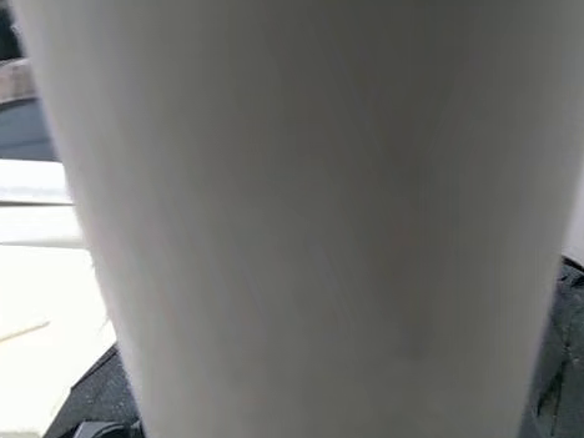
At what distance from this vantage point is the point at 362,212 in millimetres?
43

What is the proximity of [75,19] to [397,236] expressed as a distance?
32mm

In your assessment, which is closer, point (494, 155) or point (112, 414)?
point (494, 155)

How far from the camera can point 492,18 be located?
37 mm

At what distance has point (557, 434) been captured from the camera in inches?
2.77

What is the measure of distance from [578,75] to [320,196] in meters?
0.03

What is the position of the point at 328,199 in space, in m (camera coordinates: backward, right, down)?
(-0.043, 0.003, -0.002)

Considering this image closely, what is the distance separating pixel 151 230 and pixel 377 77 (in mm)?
25

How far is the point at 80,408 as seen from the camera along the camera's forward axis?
66mm

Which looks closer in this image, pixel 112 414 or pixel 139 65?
pixel 139 65

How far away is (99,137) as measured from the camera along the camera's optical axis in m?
0.05

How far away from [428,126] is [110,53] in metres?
0.03

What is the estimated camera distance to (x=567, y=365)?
0.07 metres

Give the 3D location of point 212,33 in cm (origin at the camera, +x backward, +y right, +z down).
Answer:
(-3.9, -0.6, -1.4)

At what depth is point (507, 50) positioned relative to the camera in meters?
0.04

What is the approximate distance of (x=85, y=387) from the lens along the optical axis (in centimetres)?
6.9

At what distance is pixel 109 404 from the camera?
0.07 m

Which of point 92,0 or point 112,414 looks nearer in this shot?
point 92,0

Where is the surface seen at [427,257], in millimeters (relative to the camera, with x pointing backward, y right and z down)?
(-45, 12, 4)

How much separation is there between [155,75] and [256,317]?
2.4cm
